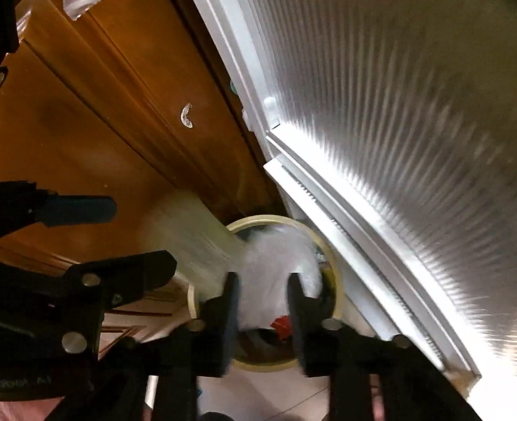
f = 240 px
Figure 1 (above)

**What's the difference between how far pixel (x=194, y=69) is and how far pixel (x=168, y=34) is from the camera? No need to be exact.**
It's 43 millimetres deeper.

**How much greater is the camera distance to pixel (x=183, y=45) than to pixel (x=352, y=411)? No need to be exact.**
By about 132 millimetres.

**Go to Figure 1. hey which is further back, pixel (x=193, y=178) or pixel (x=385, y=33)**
Probably pixel (x=193, y=178).

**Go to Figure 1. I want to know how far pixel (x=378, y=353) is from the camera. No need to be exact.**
Roughly 64 millimetres.

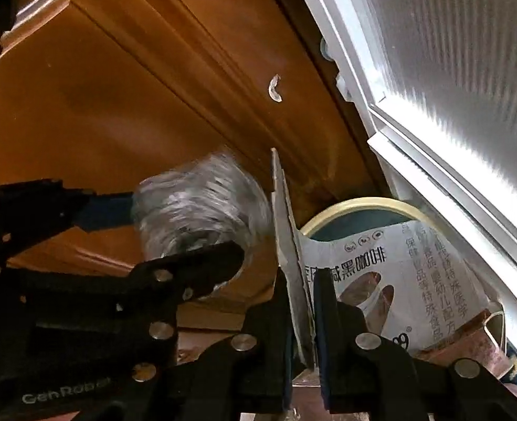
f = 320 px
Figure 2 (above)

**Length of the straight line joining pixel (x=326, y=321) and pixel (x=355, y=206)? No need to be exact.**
289 millimetres or so.

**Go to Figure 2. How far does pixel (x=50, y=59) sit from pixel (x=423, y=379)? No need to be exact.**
It comes to 206 millimetres.

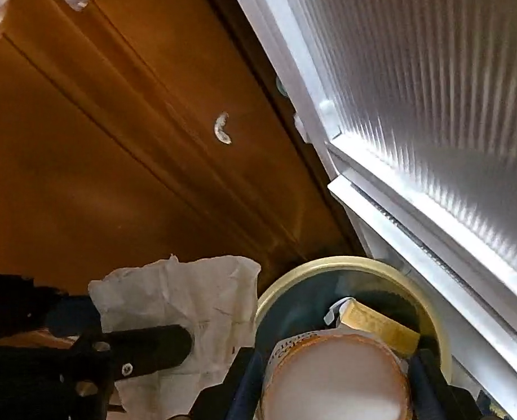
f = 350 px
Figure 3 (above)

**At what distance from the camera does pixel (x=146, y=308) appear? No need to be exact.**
143 millimetres or so.

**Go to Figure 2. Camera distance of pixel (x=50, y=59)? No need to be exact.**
Roughly 136 millimetres from the viewpoint.

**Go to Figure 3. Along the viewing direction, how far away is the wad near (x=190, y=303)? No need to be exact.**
It's about 152 millimetres away.

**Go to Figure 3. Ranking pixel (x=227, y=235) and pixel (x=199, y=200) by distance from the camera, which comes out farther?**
Pixel (x=227, y=235) is further.

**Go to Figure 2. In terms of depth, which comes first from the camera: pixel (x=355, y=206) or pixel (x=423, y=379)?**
Pixel (x=423, y=379) is closer to the camera.

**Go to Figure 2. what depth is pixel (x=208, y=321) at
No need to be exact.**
It's 425 millimetres away.

